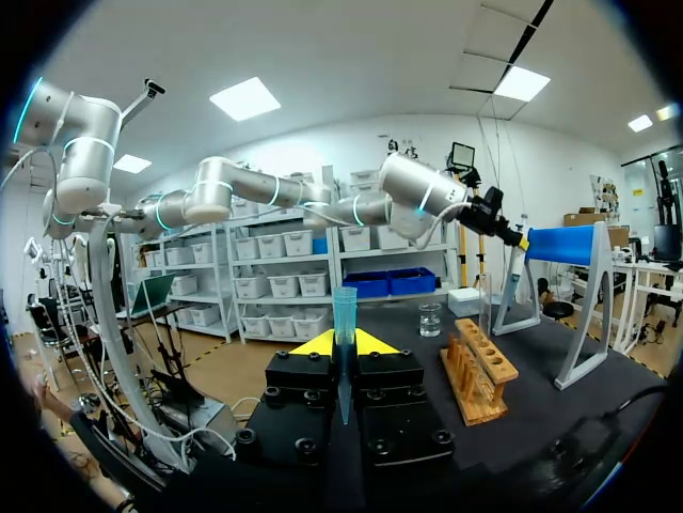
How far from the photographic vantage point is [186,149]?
97.51 inches

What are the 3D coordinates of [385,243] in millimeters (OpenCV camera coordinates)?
(349, -64, 1960)

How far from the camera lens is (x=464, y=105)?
2100 millimetres

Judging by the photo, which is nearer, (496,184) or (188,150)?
(496,184)

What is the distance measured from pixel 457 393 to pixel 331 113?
288.3cm

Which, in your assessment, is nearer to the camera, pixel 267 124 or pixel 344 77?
pixel 344 77

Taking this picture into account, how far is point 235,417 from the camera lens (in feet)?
3.362

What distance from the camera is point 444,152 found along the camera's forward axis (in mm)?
2399

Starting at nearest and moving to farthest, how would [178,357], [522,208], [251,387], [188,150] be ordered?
[178,357] < [251,387] < [522,208] < [188,150]

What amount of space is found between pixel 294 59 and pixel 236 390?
9.094 ft

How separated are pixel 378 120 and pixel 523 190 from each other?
7.091 ft

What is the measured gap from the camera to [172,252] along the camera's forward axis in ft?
7.958

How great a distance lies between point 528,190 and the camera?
87.82 inches

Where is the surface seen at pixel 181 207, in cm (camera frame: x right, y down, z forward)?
(-46.7, -12.1, 51.0)

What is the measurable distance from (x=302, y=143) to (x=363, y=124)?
0.822 meters

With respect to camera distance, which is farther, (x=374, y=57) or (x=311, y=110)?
(x=311, y=110)

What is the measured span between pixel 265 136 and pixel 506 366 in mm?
3341

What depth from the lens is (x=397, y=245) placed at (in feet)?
6.398

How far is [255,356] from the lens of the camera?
1963mm

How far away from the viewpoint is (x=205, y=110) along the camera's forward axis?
180.6cm

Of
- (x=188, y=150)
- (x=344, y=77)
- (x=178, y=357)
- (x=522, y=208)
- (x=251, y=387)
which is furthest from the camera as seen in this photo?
(x=188, y=150)

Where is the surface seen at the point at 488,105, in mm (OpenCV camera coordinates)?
(1815, -1849, 1997)

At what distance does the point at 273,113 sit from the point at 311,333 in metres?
2.503
